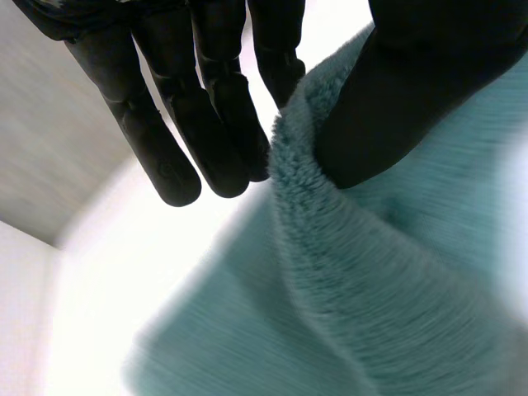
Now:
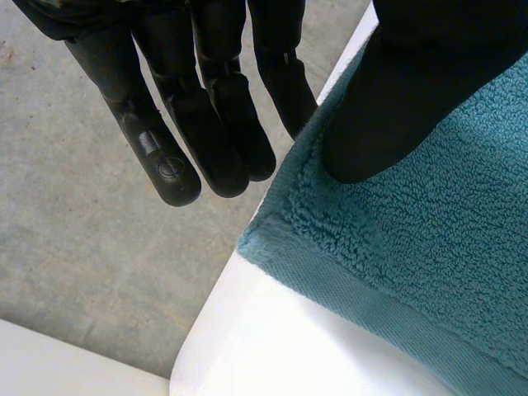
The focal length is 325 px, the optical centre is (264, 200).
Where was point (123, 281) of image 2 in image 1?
[21, 157]
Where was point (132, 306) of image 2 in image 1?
[27, 180]
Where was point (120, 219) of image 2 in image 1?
[26, 100]
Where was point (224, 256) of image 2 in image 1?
[122, 158]
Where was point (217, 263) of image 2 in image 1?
[114, 162]
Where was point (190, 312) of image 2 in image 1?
[82, 196]
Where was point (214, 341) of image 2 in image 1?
[99, 220]
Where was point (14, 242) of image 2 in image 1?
out of view
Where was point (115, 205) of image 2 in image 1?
[23, 85]
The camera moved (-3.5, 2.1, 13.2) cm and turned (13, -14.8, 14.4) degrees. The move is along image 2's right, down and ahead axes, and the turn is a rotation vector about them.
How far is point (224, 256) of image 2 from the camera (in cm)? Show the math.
Same point in image 1: (122, 158)
Lens distortion: small
Without the rotation = (122, 158) rotated by (-13, 14.8, -14.4) degrees = (216, 256)
Shift in x = 216 − 224 = -8 px, too small to triangulate
Depth ≈ 53.3 cm
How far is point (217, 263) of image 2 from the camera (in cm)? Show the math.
Same point in image 1: (114, 162)
Lens distortion: small
Without the rotation = (114, 162) rotated by (-13, 14.8, -14.4) degrees = (210, 262)
Shift in x = 210 − 217 = -7 px, too small to triangulate
Depth ≈ 53.0 cm
